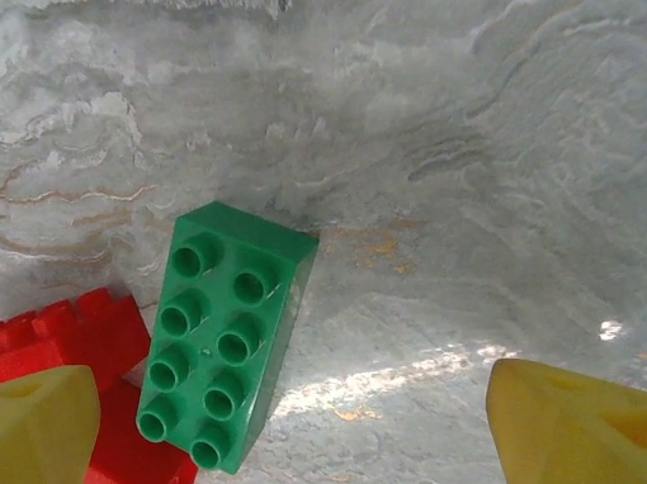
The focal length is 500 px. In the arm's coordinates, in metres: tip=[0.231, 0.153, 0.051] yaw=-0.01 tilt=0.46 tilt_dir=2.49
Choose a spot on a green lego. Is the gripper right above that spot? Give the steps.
Green lego: pixel (237, 273)
Where the gripper would land: (348, 311)
Error right in the image ≈ -0.020 m
Error up in the image ≈ 0.016 m
Image right, in the arm's axes = (cos(yaw), sin(yaw)) = (cos(-0.01), sin(-0.01)) = (1.000, -0.010)
Image up, in the arm's axes = (-sin(yaw), cos(yaw)) = (0.010, 1.000)
Move = error right × image right + error up × image up = -0.020 × (1.000, -0.010) + 0.016 × (0.010, 1.000) = (-0.020, 0.016) m
Target = tip + move = (0.231, 0.153) + (-0.020, 0.016) = (0.211, 0.169) m
Length of the move = √((-0.020)² + 0.016²) = 0.026 m
Lined up (within 0.02 m)? 0.026 ≥ 0.02, so no
